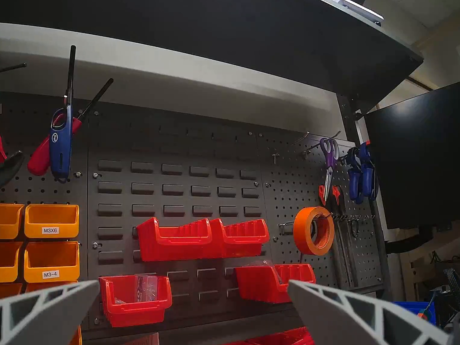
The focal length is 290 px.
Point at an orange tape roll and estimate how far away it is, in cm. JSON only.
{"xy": [306, 236], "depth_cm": 67.1}
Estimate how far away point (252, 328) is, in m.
0.70
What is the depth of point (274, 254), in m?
0.77
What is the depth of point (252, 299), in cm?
64.7
